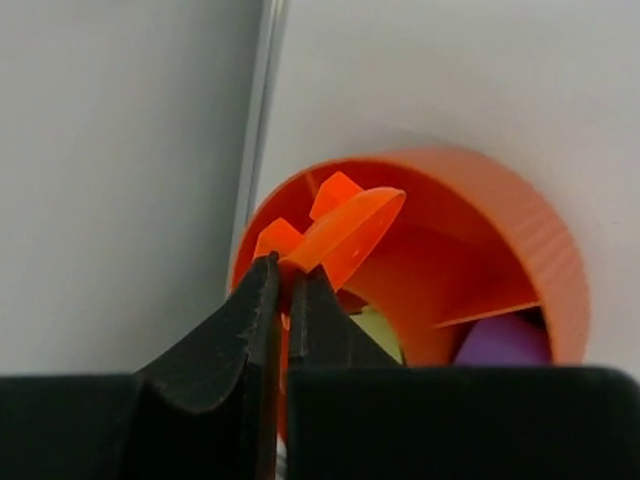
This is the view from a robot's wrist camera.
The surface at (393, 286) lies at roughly 22.7 cm from the camera.
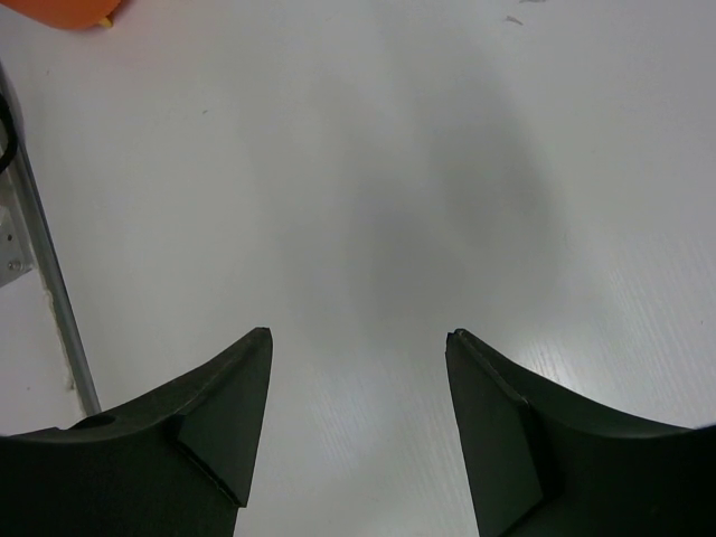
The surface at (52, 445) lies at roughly 4.5 cm from the camera.
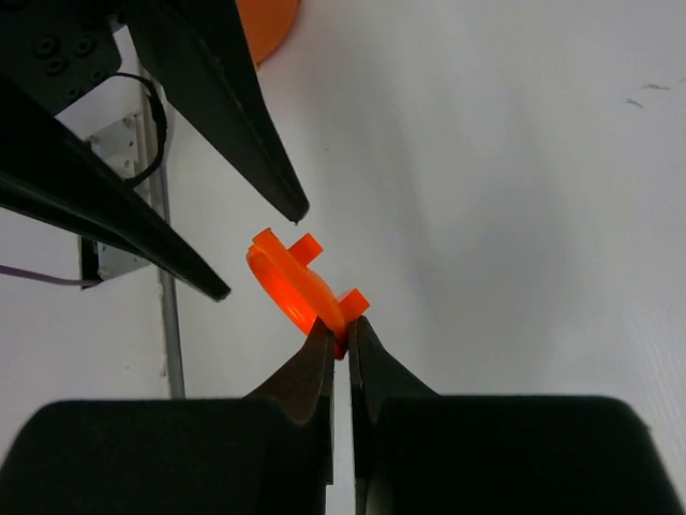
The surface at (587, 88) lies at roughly 33.1 cm from the camera.
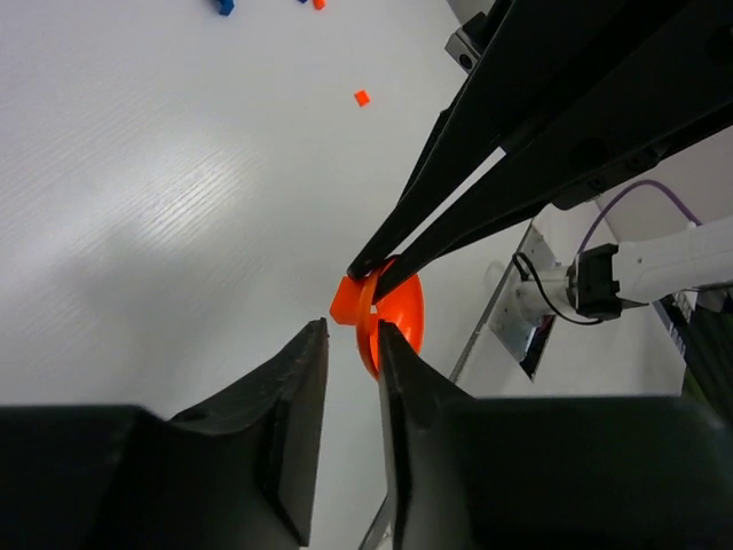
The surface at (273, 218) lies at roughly 42.8 cm from the camera.
